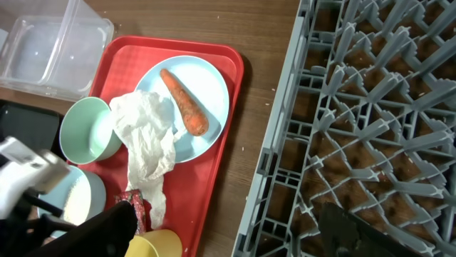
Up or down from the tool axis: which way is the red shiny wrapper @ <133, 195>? Move down.
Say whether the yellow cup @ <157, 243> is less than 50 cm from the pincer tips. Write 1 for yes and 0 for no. 1
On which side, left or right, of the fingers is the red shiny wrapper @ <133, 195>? Left!
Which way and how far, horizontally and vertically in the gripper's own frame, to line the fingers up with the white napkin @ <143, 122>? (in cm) Go 13.0 cm to the left and 7.0 cm down.
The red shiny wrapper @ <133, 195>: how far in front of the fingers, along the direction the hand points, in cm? Approx. 23.0 cm.
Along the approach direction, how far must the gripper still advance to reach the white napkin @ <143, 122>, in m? 0.258 m from the fingertips.
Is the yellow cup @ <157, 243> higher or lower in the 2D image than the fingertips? The yellow cup @ <157, 243> is lower in the 2D image.
